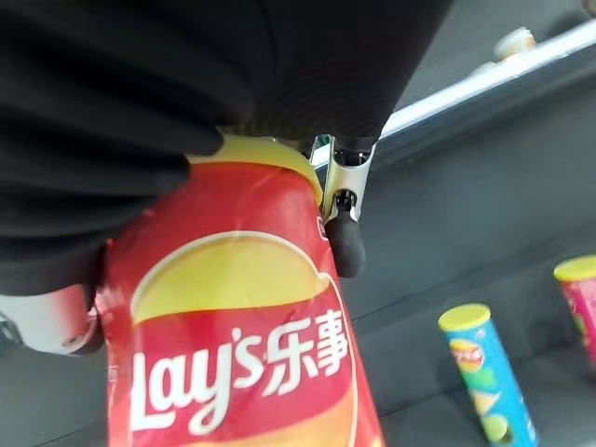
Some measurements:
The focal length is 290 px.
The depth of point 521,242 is 53.3 centimeters.
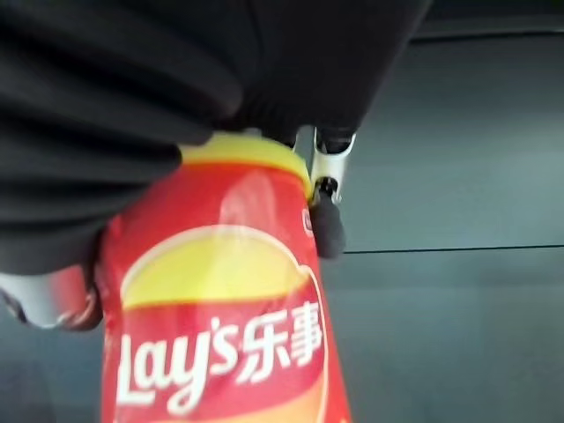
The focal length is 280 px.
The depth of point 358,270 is 31.4 centimeters.
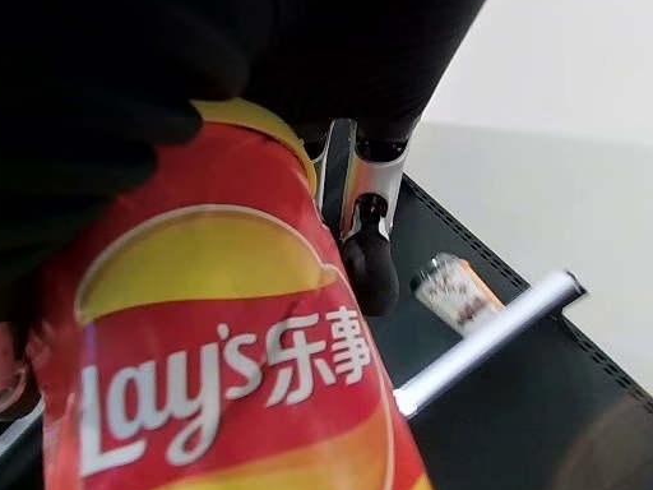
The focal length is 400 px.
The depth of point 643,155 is 70.2 centimeters.
